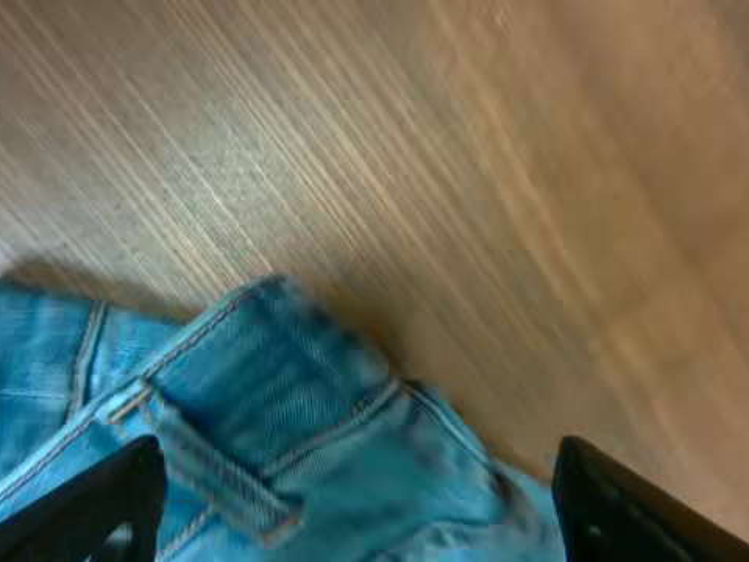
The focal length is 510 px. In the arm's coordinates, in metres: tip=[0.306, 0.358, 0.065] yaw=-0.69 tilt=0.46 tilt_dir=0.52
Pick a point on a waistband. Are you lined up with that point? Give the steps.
Waistband: at (255, 422)
Spot straight below the gripper: (326, 384)
Gap right in the image ≈ -0.022 m
Gap up in the image ≈ -0.012 m
Image right, in the arm's axes = (cos(yaw), sin(yaw)) = (cos(-0.69), sin(-0.69)) = (0.771, -0.637)
Image up, in the arm's axes = (-sin(yaw), cos(yaw)) = (0.637, 0.771)
Move = gap right * image right + gap up * image up = -0.022 * (0.771, -0.637) + (-0.012) * (0.637, 0.771) = (-0.025, 0.005) m
Target = tip + move = (0.306, 0.358) + (-0.025, 0.005) = (0.281, 0.363) m
Length of the move = sqrt((-0.025)^2 + 0.005^2) = 0.025 m
Lined up (within 0.02 m)? 0.025 >= 0.02, so no
